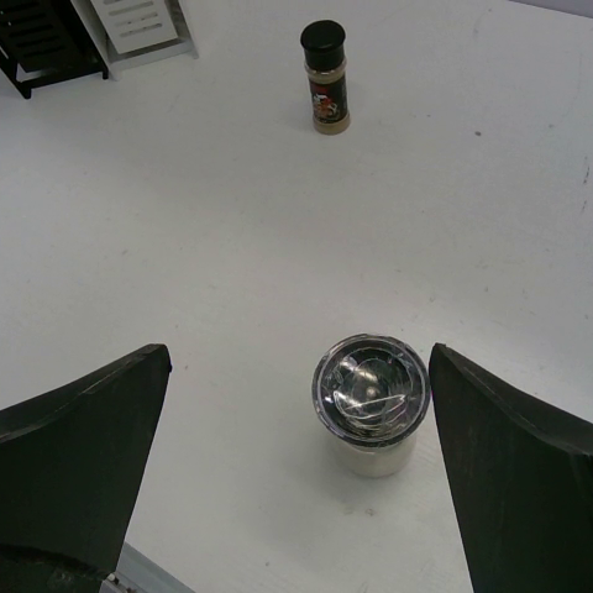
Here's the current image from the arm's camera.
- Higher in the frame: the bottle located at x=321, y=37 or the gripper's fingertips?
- In the frame, the bottle located at x=321, y=37 appears higher than the gripper's fingertips.
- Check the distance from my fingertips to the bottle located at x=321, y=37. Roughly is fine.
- I estimate 0.38 m.
